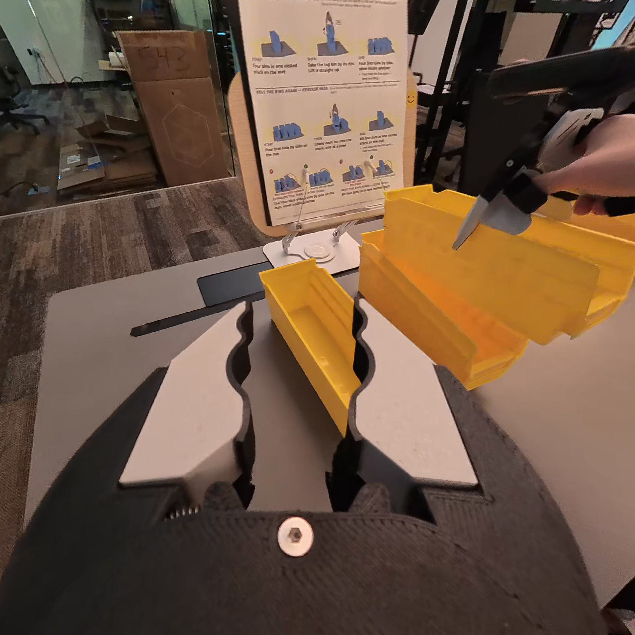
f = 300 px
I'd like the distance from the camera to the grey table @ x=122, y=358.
0.47m

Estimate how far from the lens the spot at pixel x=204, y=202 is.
2.41m

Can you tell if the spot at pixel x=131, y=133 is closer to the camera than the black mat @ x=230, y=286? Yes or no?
no

